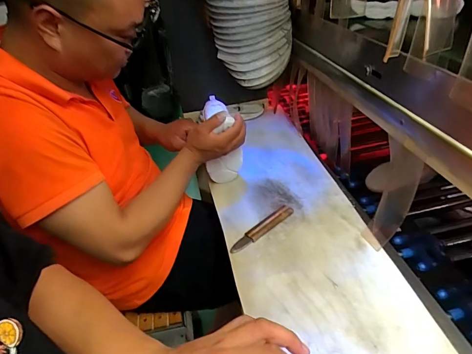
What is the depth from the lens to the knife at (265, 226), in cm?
71.0
